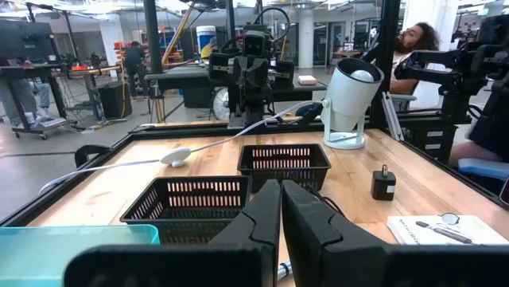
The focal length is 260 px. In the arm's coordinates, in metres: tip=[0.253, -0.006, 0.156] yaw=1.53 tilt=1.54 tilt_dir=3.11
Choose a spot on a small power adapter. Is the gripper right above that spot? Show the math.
Small power adapter: pixel (384, 178)
Going straight down, the gripper lands: below the image
Error right in the image ≈ 0.175 m
Error up in the image ≈ 0.246 m
Image right, in the arm's axes = (cos(yaw), sin(yaw)) = (cos(1.53), sin(1.53)) = (0.041, 0.999)
Image up, in the arm's axes = (-sin(yaw), cos(yaw)) = (-0.999, 0.041)
Move = error right * image right + error up * image up = 0.175 * (0.041, 0.999) + 0.246 * (-0.999, 0.041) = (-0.239, 0.185) m
Target = tip + move = (0.253, -0.006) + (-0.239, 0.185) = (0.014, 0.179) m
Length of the move = sqrt((-0.239)^2 + 0.185^2) = 0.302 m
Lined up (within 0.02 m)? 0.302 >= 0.02, so no
